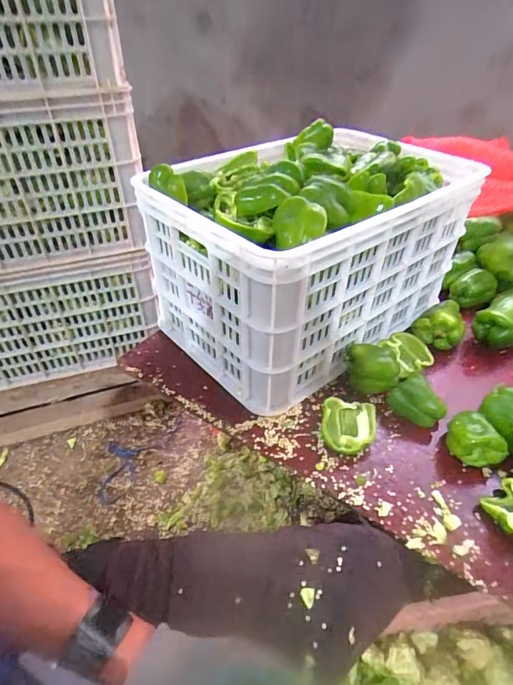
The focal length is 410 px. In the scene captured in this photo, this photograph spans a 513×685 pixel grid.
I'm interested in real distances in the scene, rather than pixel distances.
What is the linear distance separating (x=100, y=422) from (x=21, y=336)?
300 millimetres

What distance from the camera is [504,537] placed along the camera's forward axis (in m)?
0.51

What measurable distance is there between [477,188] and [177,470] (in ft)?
2.74

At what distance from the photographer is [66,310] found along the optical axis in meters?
0.88

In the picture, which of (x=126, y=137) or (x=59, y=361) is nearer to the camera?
(x=126, y=137)

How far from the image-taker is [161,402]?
3.582ft

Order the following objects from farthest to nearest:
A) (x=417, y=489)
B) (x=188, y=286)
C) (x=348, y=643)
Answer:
(x=188, y=286) > (x=417, y=489) > (x=348, y=643)

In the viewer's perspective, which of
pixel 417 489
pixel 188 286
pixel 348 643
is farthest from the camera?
pixel 188 286

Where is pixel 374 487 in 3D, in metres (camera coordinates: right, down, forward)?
(0.160, 0.196, 0.558)

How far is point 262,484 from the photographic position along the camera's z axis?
946 mm

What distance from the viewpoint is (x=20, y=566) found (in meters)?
0.33

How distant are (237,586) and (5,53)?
79.0 centimetres

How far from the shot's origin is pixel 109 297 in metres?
0.89

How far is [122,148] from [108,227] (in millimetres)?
148

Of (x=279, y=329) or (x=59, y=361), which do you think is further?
(x=59, y=361)

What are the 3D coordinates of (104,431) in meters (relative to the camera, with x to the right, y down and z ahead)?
(-0.388, 0.226, 1.049)

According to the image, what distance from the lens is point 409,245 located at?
0.64 m

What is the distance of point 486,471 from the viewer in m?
0.59

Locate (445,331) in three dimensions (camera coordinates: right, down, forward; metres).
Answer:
(0.337, -0.021, 0.734)

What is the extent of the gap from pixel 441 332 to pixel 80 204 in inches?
27.58

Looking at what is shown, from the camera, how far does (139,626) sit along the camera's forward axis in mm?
349

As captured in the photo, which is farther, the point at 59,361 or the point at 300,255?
the point at 59,361

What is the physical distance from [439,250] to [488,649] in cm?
59.1
